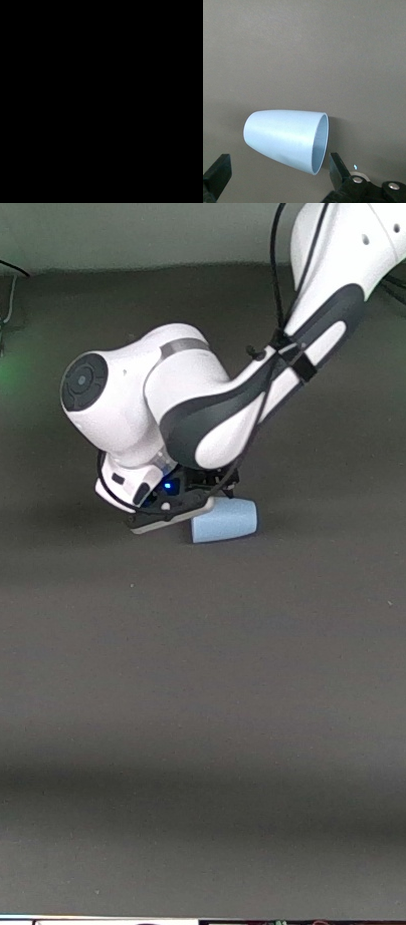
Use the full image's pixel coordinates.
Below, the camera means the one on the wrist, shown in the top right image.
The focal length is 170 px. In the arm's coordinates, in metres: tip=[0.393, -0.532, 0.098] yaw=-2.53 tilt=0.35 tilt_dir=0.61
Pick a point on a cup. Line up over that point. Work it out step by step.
Cup: pixel (286, 140)
Going straight down, the gripper lands at: (291, 152)
Error right in the image: about -0.007 m
Error up in the image: about 0.014 m
Image right, in the arm's axes = (cos(yaw), sin(yaw)) = (cos(-2.53), sin(-2.53)) = (-0.819, -0.574)
Image up, in the arm's axes = (-sin(yaw), cos(yaw)) = (0.574, -0.819)
Move = error right * image right + error up * image up = -0.007 * (-0.819, -0.574) + 0.014 * (0.574, -0.819) = (0.014, -0.007) m
Target = tip + move = (0.393, -0.532) + (0.014, -0.007) = (0.407, -0.539) m
Distance to move = sqrt(0.014^2 + (-0.007)^2) = 0.016 m
Lined up to begin with (within 0.02 m)? 0.016 < 0.02, so yes
